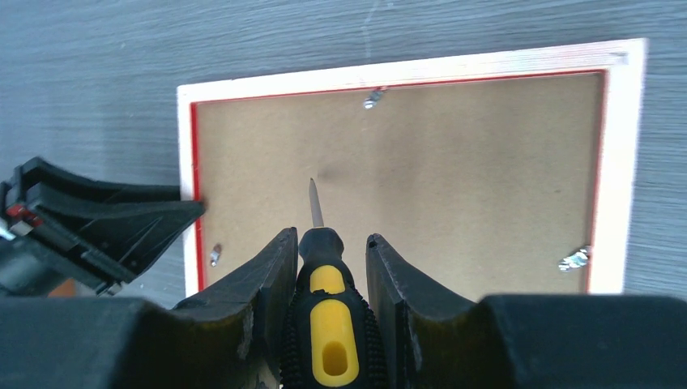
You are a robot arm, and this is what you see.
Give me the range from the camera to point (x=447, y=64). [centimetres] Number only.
22.3
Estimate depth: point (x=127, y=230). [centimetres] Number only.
28.1
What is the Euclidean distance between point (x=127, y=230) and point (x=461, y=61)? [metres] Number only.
0.279
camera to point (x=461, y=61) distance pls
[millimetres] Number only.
219
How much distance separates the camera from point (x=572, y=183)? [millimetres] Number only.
208
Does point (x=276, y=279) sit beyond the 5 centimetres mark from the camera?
yes
